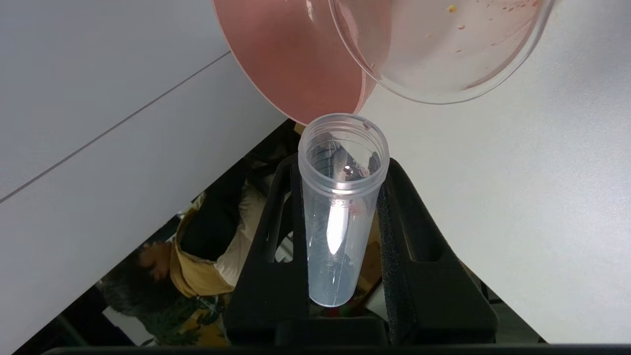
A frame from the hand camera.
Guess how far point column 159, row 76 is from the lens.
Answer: 14.3 in.
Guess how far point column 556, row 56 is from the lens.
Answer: 7.2 in.
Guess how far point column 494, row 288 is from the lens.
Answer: 15.3 in.
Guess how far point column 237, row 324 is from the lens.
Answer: 2.6 in.
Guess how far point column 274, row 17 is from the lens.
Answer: 11.1 in.
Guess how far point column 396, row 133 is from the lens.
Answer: 12.9 in.
